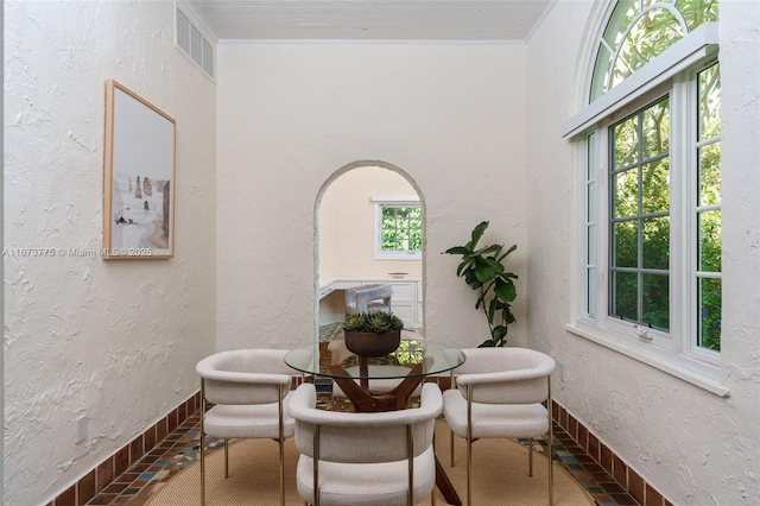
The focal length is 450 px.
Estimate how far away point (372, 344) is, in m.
2.252
